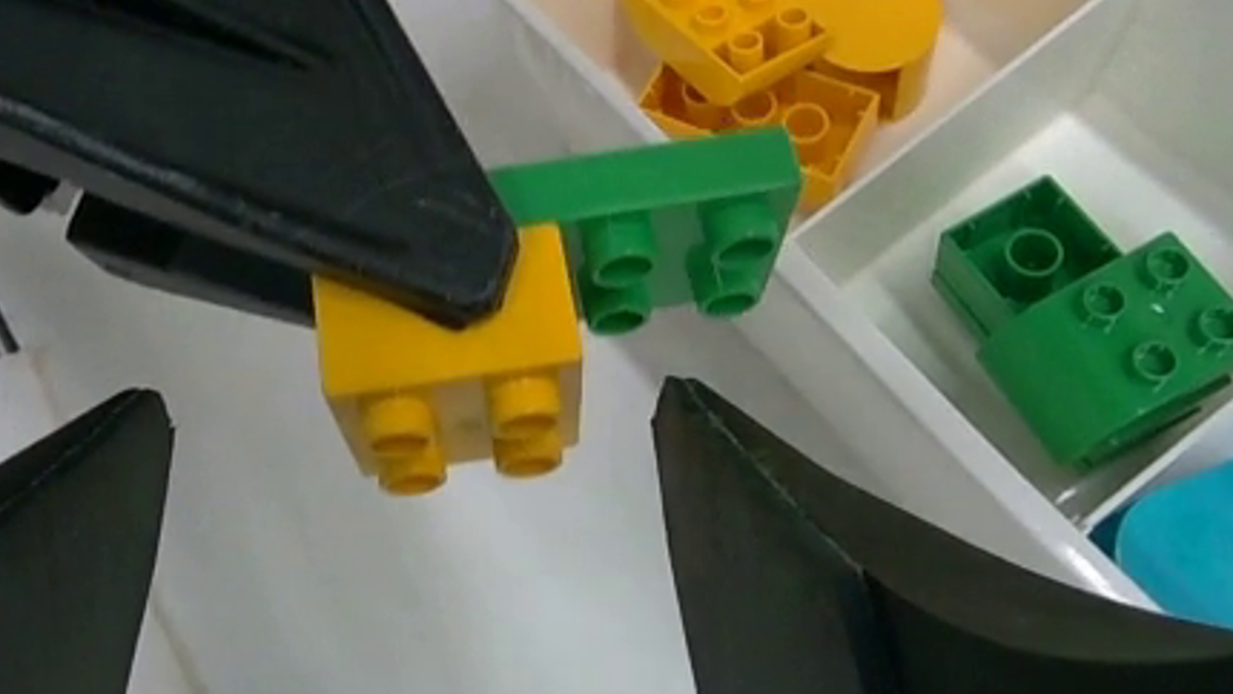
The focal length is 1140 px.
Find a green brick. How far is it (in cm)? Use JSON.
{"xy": [1122, 354], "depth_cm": 24.2}
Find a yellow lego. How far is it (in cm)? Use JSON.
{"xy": [428, 400], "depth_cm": 13.9}
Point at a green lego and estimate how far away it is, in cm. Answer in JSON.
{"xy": [663, 225], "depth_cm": 14.7}
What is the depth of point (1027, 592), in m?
0.078
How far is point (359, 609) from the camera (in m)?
0.324
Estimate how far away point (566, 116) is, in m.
0.342
